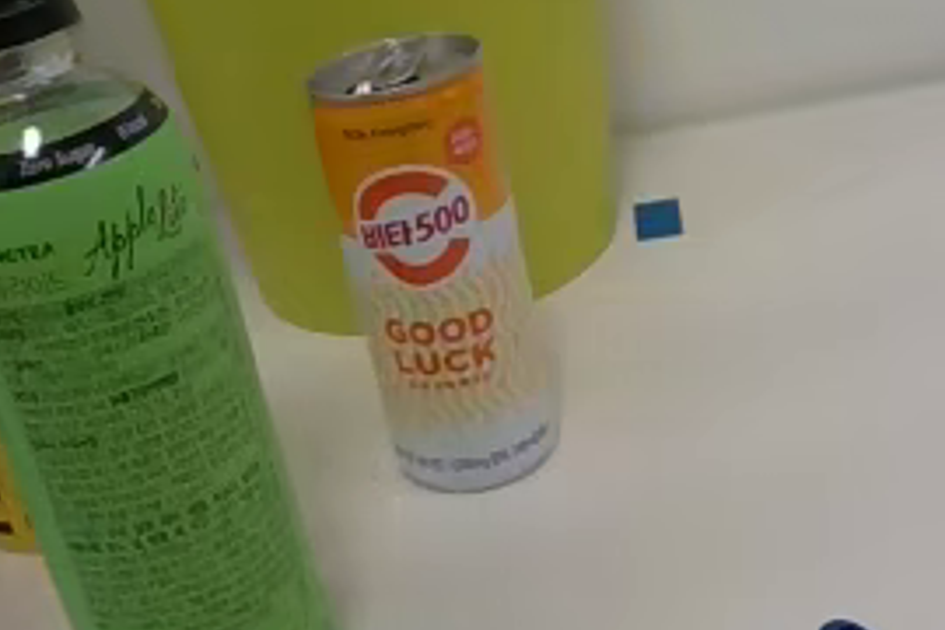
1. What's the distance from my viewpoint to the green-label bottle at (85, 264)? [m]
0.281
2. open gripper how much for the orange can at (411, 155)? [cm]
5.0
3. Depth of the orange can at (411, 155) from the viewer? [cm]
38.0
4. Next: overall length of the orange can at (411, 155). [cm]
13.9
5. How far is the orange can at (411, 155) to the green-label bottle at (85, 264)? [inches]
5.0
